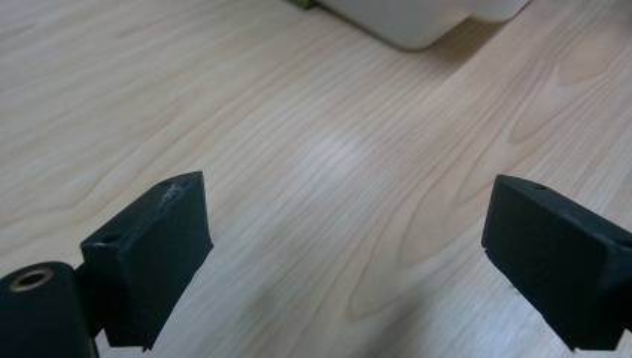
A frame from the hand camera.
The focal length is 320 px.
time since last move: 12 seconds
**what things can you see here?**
two dark gripper jaws, a light wood-grain surface, part of a whitish object and a bit of something green.

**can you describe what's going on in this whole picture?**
a gripper with two dark jaws is held over a light wood-grain surface, with nothing between the jaws. at the top edge there's part of a whitish, smooth-looking object and a small bit of something green.

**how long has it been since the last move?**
it's been 12 seconds since the last move.

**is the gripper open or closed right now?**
it's open, with a wide gap between the jaws.

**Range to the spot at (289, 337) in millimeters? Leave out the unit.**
113

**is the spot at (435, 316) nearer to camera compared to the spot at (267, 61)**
Yes

